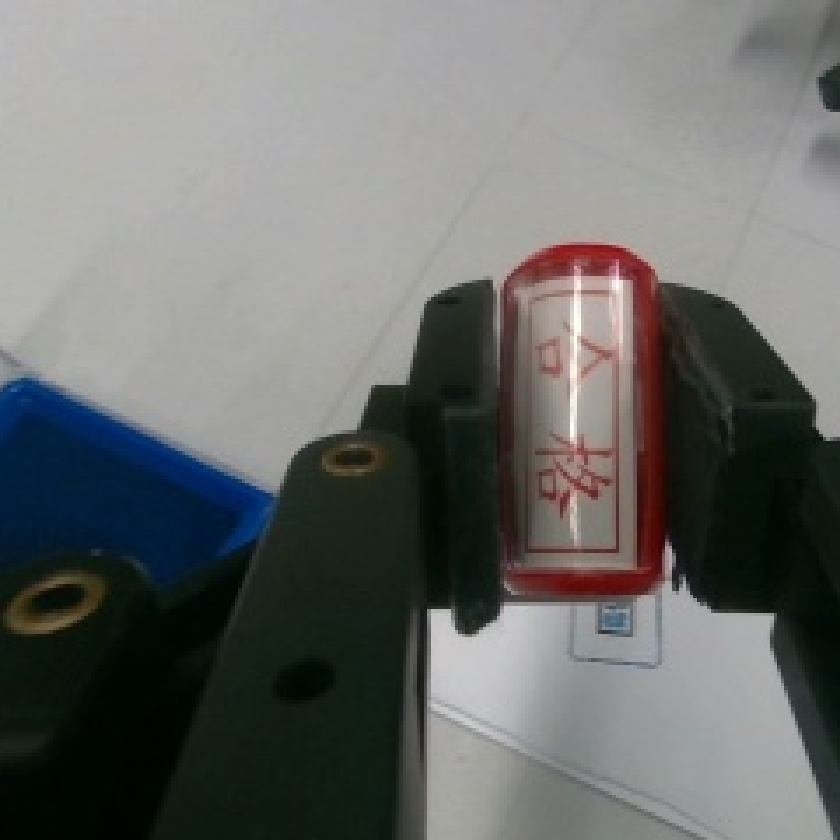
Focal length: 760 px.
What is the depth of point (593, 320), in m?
0.10
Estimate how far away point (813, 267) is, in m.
0.26
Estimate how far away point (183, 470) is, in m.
0.19
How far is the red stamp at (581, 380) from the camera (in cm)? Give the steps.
Physical size ≈ 4.8 cm
Edge pixels: (581, 246), (581, 600)
Apparent size = 600 - 246 = 354 px
Depth = focal length × physical size / apparent size = 760 × 4.8 / 354 = 10.3 cm
